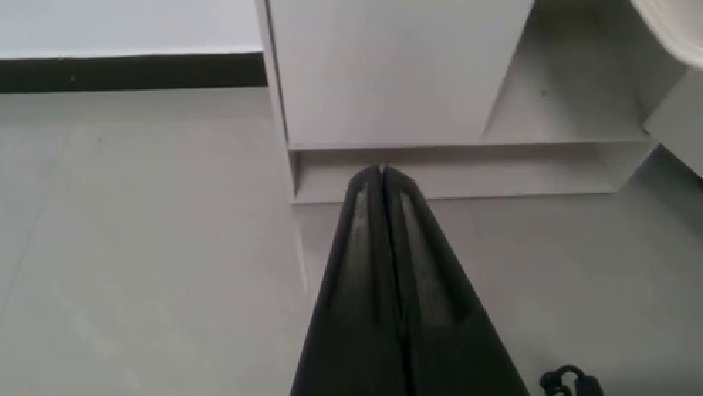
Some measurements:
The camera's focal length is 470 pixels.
excess range of the spot at [196, 94] relative to the spot at [104, 12] (cm) = 10.4
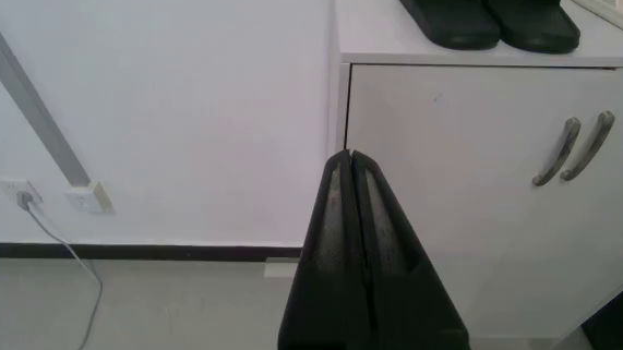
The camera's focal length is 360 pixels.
excess range of the spot at [25, 97] relative to the spot at [608, 248] (cm) = 13.6
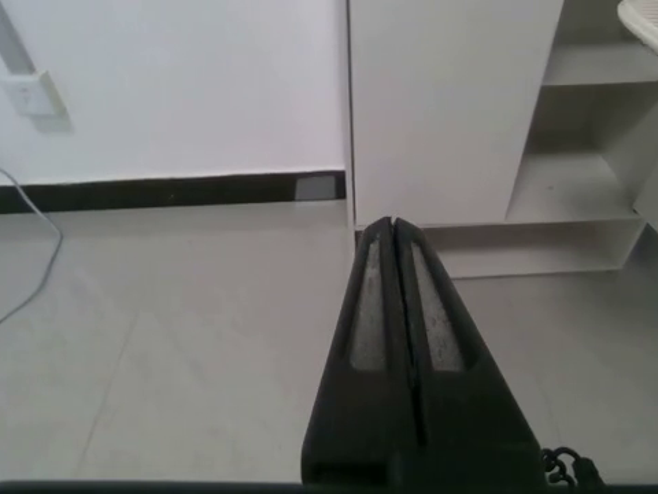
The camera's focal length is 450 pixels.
excess range of the spot at [233, 257] relative to the spot at [33, 400] (cm) = 18.1
